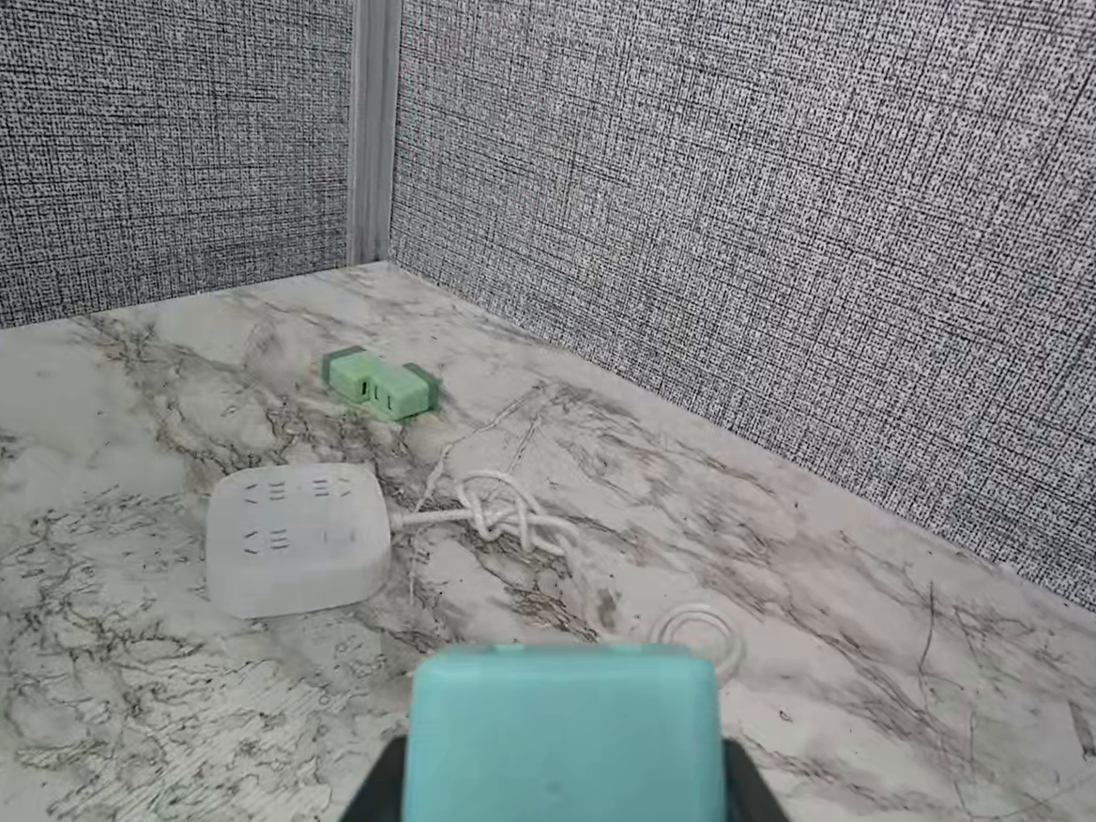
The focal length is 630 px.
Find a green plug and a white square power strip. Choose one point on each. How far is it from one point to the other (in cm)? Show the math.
Green plug: at (396, 391), depth: about 54.4 cm
White square power strip: at (296, 521), depth: about 38.2 cm
Offset in the image plane: about 8.3 cm
Depth offset = 54.4 - 38.2 = 16.2 cm
Total distance = sqrt(offset in the image plane^2 + depth offset^2) = sqrt(8.3^2 + 16.2^2) = 18.2 cm
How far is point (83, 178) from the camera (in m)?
0.602
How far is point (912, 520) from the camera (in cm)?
57.3
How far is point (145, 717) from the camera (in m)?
0.298
